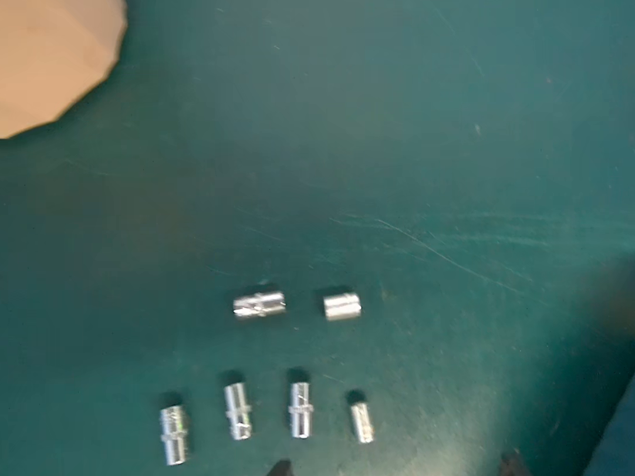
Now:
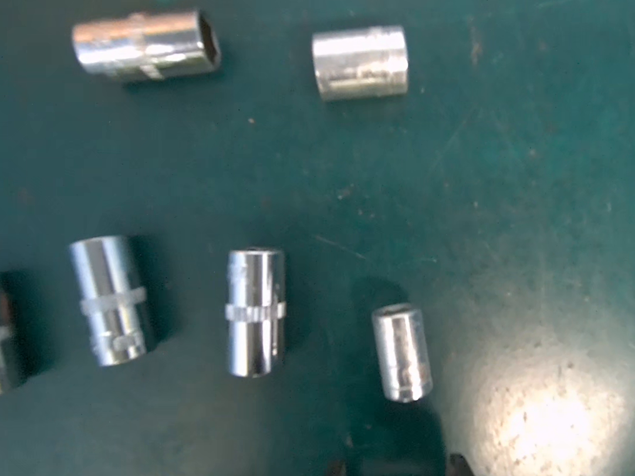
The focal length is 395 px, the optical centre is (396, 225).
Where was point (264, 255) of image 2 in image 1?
[304, 384]
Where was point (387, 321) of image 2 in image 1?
[356, 409]
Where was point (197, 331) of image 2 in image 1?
[271, 424]
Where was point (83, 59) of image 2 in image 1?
[236, 312]
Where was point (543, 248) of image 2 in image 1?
[417, 372]
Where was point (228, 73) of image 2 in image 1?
[288, 310]
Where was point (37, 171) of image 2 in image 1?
[205, 356]
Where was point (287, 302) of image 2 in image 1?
[313, 404]
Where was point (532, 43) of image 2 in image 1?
[405, 290]
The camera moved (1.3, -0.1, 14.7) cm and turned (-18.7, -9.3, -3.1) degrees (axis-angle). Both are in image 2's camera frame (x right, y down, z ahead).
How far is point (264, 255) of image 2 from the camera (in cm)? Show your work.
In image 1: (304, 384)
Lens distortion: small, but non-square pixels can throw off triangulation
Estimated depth ≈ 8.4 cm
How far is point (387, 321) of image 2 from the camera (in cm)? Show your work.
In image 1: (356, 409)
Lens distortion: small, but non-square pixels can throw off triangulation
Estimated depth ≈ 8.8 cm
